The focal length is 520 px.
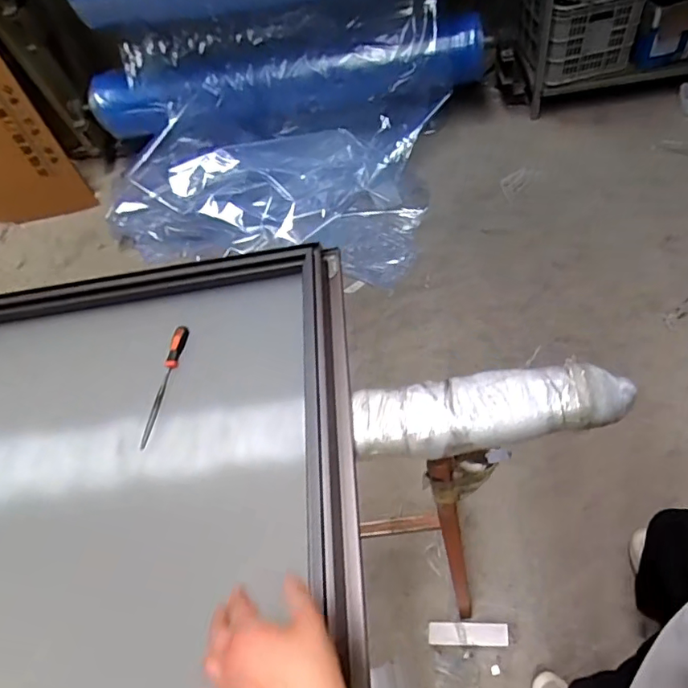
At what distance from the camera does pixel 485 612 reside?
3.996 feet

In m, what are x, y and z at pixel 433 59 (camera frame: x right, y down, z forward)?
(0.340, -1.044, 1.905)

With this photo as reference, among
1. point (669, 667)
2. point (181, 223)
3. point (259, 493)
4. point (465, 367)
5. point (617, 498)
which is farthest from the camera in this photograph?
point (181, 223)

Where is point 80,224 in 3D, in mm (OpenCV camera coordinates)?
(-997, -457, 2199)

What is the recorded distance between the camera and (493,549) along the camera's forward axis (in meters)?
1.296

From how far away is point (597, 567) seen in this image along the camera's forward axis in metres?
1.222

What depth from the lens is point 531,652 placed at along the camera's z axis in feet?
3.802

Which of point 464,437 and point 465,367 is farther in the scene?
point 465,367

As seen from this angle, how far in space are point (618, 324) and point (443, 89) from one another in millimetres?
1135

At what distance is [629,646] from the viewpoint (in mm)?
1123

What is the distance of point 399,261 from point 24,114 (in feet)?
4.624

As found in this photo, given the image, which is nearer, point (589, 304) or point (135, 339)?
point (135, 339)

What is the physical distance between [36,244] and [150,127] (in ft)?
2.062

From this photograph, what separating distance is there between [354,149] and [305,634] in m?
1.918

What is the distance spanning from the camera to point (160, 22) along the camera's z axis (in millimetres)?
1891

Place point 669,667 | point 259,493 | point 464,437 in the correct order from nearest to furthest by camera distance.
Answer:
point 669,667
point 464,437
point 259,493

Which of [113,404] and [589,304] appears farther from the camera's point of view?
[589,304]

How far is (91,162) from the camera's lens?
246.0 centimetres

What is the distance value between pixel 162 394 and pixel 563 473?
109.8 centimetres

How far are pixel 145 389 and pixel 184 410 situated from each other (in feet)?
0.219

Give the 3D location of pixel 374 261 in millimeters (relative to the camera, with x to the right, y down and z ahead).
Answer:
(118, -289, 1847)

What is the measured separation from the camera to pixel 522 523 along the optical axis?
4.319 ft

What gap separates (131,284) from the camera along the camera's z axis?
779 millimetres
